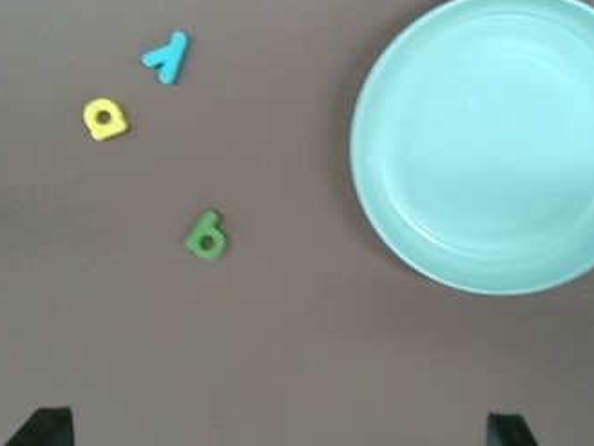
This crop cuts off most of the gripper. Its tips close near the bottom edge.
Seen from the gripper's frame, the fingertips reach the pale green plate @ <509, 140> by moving 131 millimeters to the right, 46 millimeters up and 307 millimeters forward.
